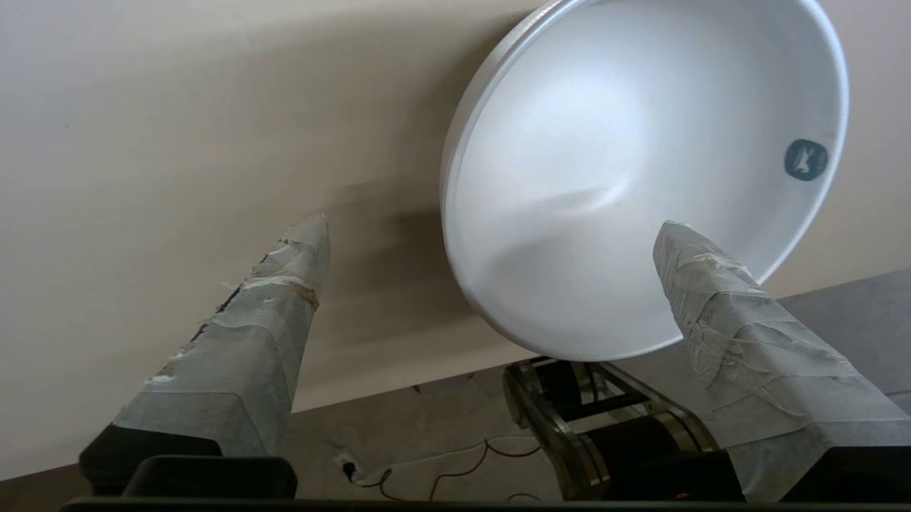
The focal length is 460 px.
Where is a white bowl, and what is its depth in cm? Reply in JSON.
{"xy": [653, 111], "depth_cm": 16.5}
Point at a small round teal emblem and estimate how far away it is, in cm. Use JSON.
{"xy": [808, 155], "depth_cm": 13.7}
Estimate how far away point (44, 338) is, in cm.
18.2
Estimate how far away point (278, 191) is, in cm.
17.4
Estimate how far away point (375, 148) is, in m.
0.175
